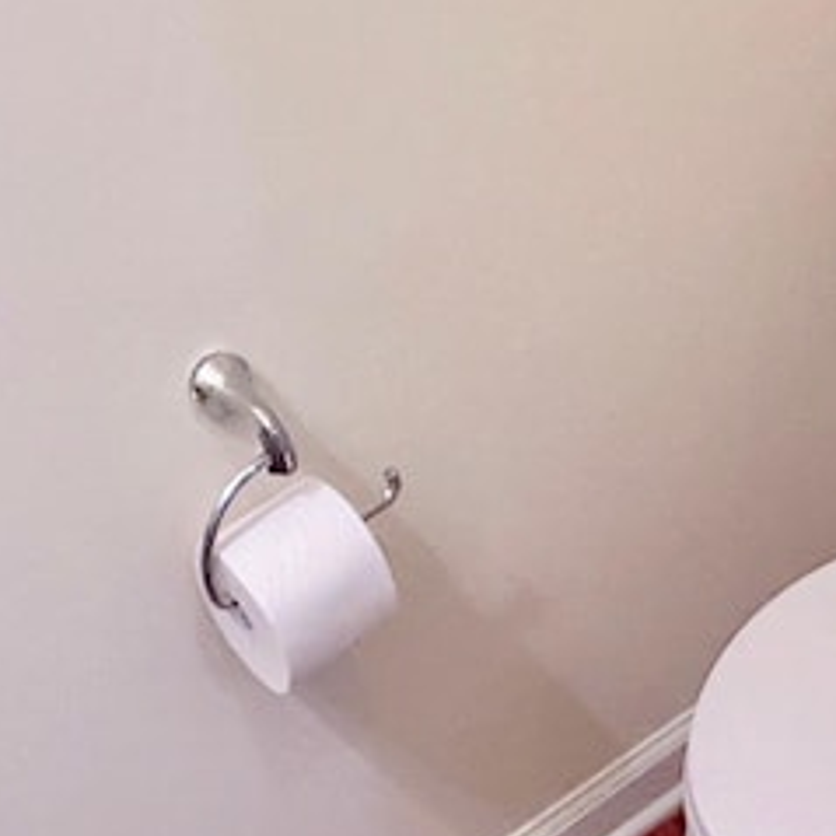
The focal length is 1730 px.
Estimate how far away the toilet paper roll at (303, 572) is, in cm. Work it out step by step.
Edges: (220, 635), (372, 527)
Physical size ≈ 13.5 cm
Size in pixels = sqrt((372 - 220)^2 + (635 - 527)^2) = 186 px
Distance from the camera = focal length * physical size / size in pixels = 1730 * 13.5 / 186 = 125.6 cm
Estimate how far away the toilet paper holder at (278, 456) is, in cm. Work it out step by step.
Edges: (230, 351), (230, 611)
Physical size ≈ 19.2 cm
Size in pixels = 611 - 351 = 260 px
Distance from the camera = focal length * physical size / size in pixels = 1730 * 19.2 / 260 = 127.8 cm
